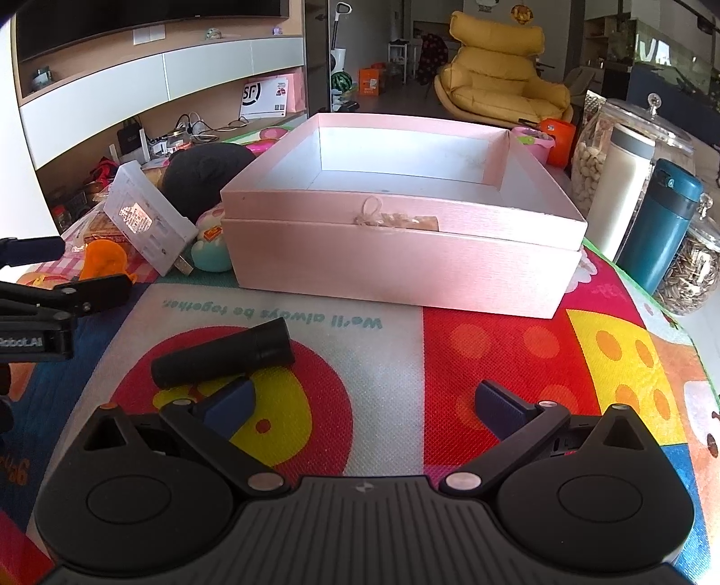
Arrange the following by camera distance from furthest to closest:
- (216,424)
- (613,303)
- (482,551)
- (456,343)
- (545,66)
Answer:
(545,66), (613,303), (456,343), (216,424), (482,551)

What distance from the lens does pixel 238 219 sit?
0.170 meters

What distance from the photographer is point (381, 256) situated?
0.173 metres

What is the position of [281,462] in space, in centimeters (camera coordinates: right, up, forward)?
(-3.5, -6.6, 12.7)

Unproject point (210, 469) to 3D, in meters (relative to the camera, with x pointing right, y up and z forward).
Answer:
(-0.033, -0.036, 0.061)

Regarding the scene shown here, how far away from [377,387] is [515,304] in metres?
0.093

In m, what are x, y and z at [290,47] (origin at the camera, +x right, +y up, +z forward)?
(-0.417, 1.448, 1.452)

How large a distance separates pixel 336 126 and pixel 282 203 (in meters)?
0.185

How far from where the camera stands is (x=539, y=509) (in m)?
0.044

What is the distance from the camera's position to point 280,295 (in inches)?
7.90

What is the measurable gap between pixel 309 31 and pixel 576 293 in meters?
2.290

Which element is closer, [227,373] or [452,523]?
[452,523]

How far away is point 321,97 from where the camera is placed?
6.745ft

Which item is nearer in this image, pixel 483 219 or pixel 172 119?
pixel 483 219

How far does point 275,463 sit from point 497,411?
9.1 centimetres

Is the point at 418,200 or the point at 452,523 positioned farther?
the point at 418,200

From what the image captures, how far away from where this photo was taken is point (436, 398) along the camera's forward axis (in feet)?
0.488

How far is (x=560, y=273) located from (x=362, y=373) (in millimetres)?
118

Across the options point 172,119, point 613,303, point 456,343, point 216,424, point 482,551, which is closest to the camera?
point 482,551

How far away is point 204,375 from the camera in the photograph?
0.147 meters

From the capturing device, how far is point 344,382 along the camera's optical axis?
0.515 feet

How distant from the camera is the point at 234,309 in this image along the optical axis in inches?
7.55

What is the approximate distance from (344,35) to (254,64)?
6.454 feet
